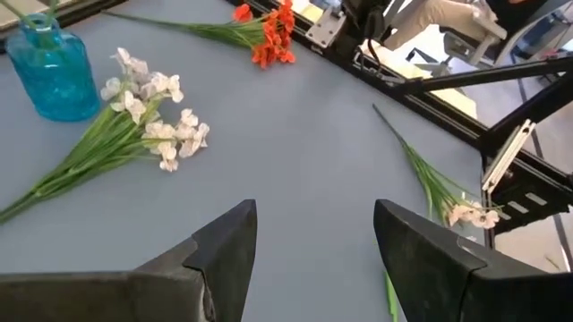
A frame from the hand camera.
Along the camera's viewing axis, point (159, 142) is 35 cm out.
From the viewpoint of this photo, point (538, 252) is 157 cm away.
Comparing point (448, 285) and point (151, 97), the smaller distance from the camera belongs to point (448, 285).
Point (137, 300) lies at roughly 4 cm from the camera.
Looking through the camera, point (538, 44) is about 357 cm away.
